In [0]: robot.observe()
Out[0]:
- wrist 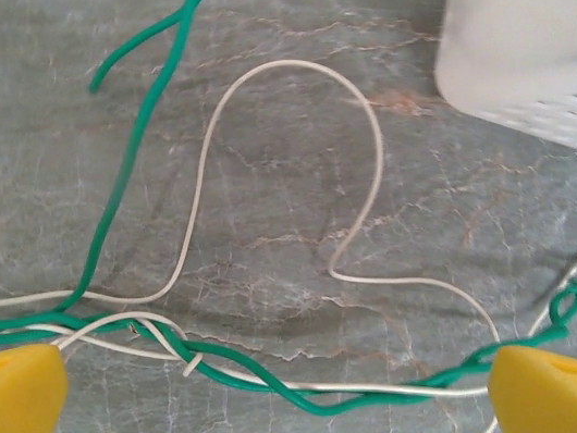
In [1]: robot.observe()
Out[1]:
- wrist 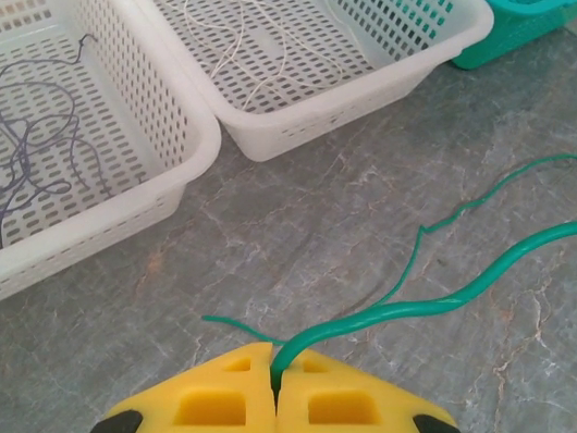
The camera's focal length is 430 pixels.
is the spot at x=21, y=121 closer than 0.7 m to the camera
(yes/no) Yes
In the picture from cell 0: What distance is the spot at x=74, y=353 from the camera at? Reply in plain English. That's 0.142 m.
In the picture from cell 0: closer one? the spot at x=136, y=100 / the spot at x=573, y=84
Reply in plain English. The spot at x=573, y=84 is in front.
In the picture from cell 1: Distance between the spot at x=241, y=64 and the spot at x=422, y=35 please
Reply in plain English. roughly 0.183 m
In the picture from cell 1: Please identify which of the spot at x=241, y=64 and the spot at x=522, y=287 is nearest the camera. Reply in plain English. That would be the spot at x=522, y=287.
